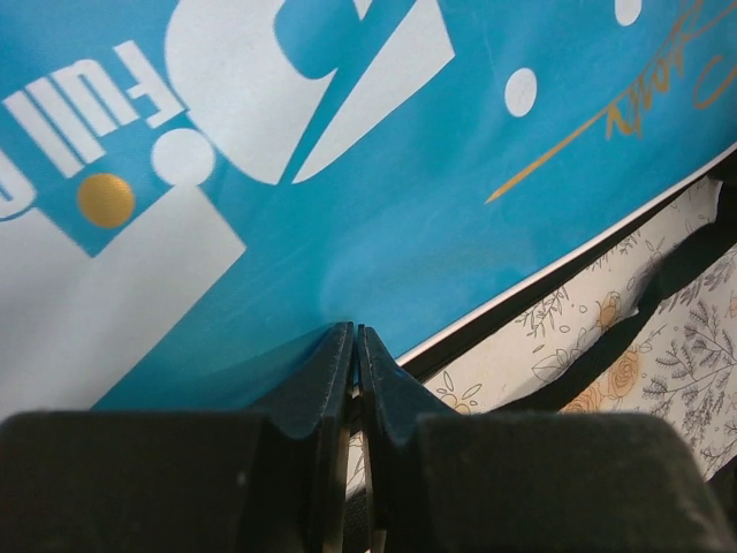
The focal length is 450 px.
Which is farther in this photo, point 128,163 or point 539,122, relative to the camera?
point 539,122

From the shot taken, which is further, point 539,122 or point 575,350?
point 575,350

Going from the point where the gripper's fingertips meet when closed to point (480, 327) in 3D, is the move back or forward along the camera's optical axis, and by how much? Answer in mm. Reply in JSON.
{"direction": "forward", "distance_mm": 30}

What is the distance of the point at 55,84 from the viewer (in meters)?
0.10

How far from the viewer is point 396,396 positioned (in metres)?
0.09

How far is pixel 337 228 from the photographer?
0.14 meters

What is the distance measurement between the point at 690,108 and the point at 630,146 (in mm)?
46

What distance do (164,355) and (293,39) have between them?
91 millimetres

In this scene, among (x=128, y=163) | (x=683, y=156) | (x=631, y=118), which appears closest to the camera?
(x=128, y=163)

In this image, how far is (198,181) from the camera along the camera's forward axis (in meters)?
0.12

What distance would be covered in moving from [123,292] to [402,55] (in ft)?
0.34

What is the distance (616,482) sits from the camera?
0.100ft

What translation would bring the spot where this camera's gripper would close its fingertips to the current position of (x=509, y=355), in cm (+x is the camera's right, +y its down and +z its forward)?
(6.8, 1.5, 5.1)

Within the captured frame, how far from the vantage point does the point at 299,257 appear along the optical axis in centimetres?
13.4

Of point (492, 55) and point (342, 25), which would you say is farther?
point (492, 55)

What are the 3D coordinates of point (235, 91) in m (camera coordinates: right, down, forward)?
(-0.031, -0.048, 0.114)

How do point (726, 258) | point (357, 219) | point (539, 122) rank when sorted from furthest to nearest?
point (726, 258)
point (539, 122)
point (357, 219)

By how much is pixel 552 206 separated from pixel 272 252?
115 mm

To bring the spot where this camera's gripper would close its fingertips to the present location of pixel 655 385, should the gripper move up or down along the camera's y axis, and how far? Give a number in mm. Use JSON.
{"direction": "down", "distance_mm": 43}

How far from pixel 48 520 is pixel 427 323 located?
141 mm

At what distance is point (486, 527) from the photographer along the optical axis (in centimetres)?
3.0

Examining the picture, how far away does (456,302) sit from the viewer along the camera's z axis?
0.17 meters

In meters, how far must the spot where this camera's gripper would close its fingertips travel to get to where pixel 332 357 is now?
0.04

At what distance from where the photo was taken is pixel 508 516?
2.9 cm

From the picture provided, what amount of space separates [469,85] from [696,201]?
19.6 cm

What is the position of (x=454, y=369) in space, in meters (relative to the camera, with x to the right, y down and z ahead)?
(0.039, 0.036, 0.186)

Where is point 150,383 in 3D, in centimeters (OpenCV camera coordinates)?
(-5.8, 2.8, 12.4)
